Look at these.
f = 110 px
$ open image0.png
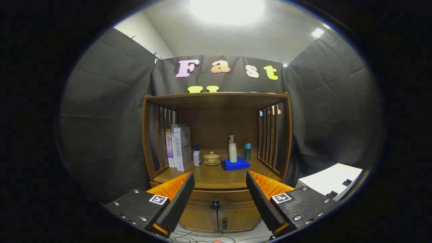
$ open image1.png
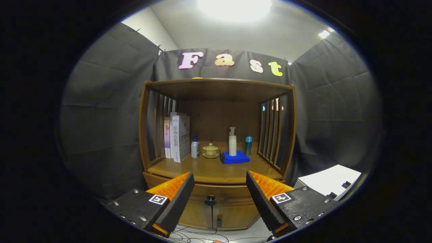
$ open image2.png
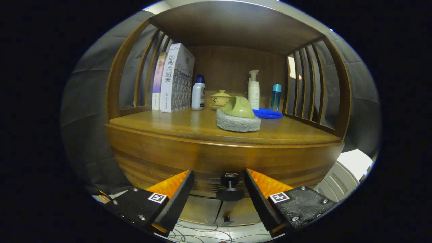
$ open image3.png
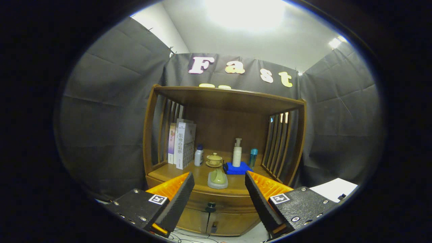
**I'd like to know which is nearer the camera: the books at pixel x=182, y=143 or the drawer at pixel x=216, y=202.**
the drawer

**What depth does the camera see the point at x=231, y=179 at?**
419 mm

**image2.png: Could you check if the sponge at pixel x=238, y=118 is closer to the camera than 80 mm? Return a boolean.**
false

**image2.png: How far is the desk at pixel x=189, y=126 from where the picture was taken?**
167 mm

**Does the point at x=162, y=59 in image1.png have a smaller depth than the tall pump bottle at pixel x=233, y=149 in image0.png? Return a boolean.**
false

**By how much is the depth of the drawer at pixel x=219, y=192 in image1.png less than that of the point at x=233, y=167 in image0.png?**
206 mm

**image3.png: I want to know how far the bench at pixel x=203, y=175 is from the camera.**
438 mm

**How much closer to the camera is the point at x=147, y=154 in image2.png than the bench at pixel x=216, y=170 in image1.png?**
281 mm

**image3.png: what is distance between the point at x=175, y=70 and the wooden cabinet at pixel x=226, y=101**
1085 mm

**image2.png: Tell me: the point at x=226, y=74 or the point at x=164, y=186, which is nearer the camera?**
the point at x=164, y=186

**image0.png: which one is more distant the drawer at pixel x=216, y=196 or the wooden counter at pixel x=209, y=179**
the wooden counter

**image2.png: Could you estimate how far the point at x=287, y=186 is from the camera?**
78 mm

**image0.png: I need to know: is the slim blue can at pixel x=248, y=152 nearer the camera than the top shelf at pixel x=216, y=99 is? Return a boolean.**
false

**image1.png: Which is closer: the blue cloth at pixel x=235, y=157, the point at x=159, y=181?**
the point at x=159, y=181

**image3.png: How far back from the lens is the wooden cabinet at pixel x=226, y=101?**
440 mm

